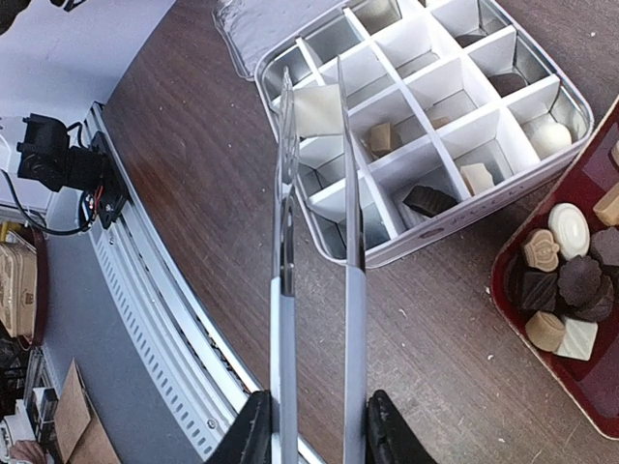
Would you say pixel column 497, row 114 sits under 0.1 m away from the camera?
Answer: Nope
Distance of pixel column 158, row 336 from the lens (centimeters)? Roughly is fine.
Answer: Estimated at 33 cm.
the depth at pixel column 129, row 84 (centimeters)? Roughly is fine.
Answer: 46 cm, roughly.
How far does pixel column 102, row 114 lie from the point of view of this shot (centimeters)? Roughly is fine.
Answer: Close to 50 cm.
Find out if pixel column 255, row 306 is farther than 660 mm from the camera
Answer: Nope
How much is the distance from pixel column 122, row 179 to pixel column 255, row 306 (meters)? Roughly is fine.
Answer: The distance is about 0.29 m.
